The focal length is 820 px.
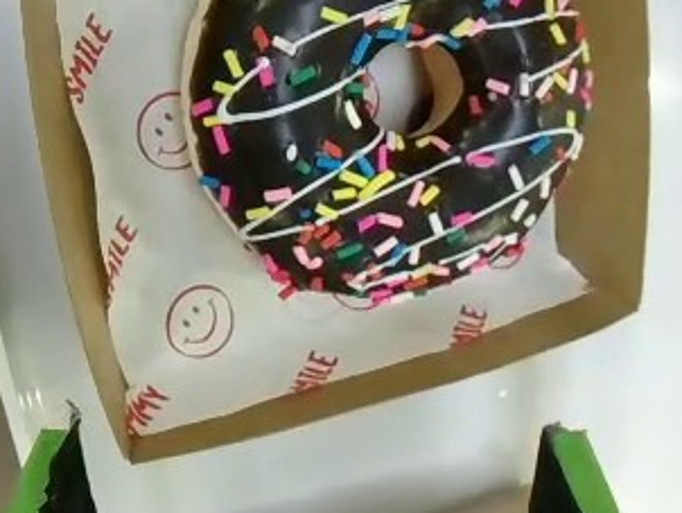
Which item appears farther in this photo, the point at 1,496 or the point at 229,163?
the point at 1,496

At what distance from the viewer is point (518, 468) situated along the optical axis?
0.835 ft

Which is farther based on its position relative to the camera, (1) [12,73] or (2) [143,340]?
(2) [143,340]

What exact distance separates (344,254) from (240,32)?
50 mm

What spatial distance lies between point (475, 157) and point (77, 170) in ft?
0.278

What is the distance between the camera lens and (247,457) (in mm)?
213

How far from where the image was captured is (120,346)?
0.183 meters

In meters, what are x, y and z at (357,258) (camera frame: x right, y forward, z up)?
(0.004, 0.169, 0.000)

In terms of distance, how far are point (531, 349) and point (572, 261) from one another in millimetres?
38

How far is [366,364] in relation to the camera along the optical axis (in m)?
0.207

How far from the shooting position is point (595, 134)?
211 millimetres

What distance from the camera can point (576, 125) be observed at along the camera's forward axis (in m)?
0.180

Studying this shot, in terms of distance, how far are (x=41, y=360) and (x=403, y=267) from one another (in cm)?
8.5

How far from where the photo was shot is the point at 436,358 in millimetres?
201

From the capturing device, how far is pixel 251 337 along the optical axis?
7.86 inches

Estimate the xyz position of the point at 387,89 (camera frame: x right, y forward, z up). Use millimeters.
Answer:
(11, 193, 40)

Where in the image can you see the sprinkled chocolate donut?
[396,114]

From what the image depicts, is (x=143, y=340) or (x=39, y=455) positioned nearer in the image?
(x=39, y=455)
